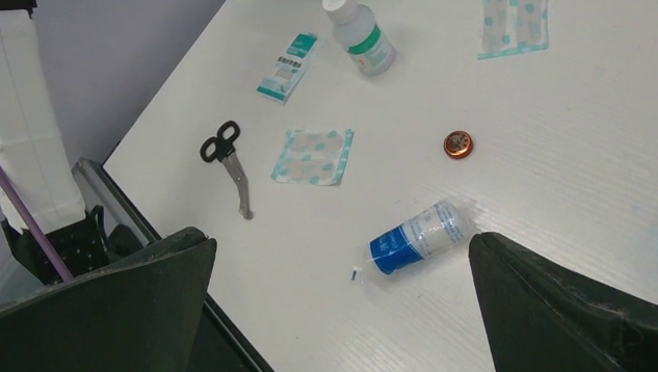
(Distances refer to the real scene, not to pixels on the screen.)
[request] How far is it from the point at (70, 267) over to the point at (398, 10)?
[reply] ~439 millimetres
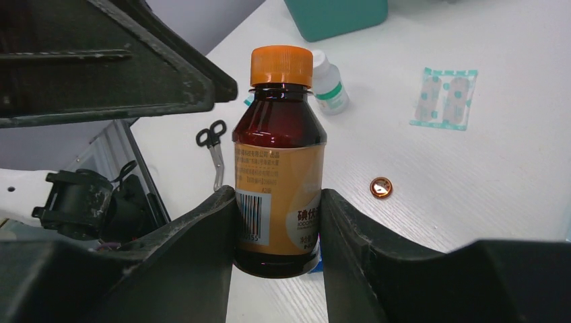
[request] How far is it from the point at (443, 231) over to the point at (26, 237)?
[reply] ~776 millimetres
